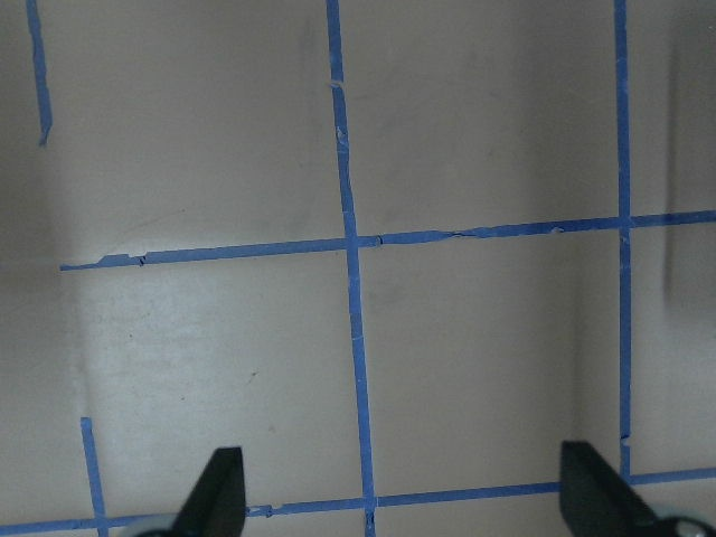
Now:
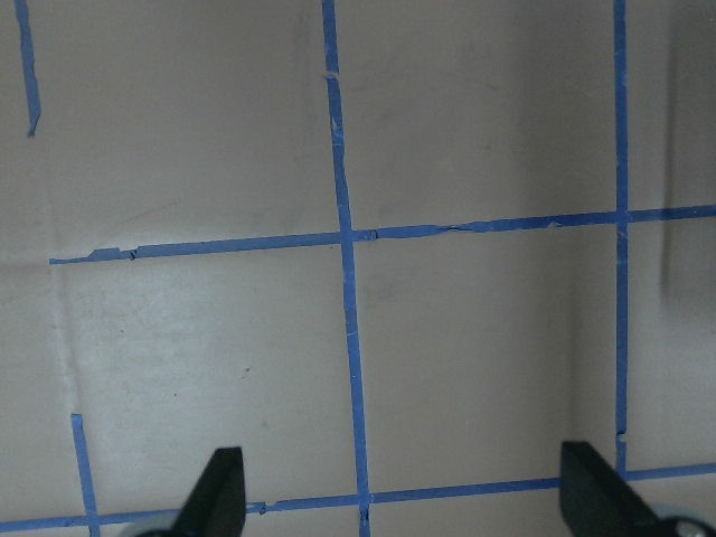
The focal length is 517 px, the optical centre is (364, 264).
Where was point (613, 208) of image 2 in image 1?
[616, 214]
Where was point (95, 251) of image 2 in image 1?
[105, 257]
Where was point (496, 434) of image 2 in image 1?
[500, 438]
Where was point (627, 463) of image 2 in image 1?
[631, 467]
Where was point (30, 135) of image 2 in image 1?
[42, 145]
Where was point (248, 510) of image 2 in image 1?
[256, 513]
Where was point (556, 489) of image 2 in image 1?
[558, 490]
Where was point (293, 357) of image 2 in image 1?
[299, 361]
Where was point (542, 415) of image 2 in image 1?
[546, 419]
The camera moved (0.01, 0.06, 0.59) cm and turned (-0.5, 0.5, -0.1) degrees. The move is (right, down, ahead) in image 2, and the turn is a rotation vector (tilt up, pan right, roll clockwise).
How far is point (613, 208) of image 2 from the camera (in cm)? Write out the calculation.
In image 1: (616, 214)
Lens distortion: small
Without the rotation = (616, 214) rotated by (0.5, -0.5, 0.1) degrees = (611, 210)
Shift in x = 611 - 613 = -2 px, too small to triangulate
Depth by eye ≈ 44.4 cm
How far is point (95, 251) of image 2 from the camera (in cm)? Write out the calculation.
In image 1: (105, 257)
Lens distortion: small
Without the rotation = (105, 257) rotated by (0.5, -0.5, 0.1) degrees = (99, 252)
Shift in x = 99 - 95 = 4 px, too small to triangulate
Depth by eye ≈ 43.4 cm
